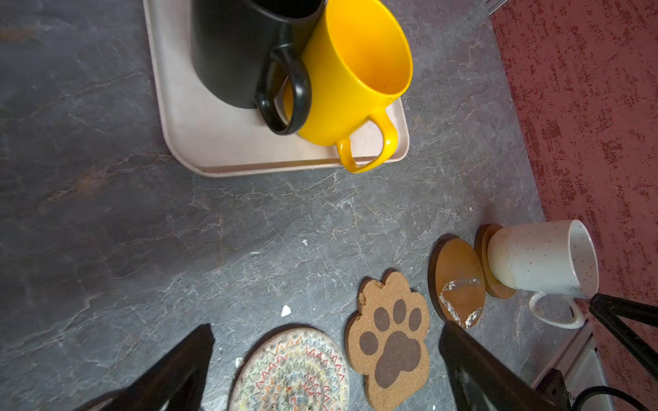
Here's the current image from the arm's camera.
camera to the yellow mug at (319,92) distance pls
That's 0.175 meters.

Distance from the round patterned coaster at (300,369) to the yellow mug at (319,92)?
roughly 0.212 meters

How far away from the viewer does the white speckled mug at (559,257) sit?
Somewhere near 0.275 meters.

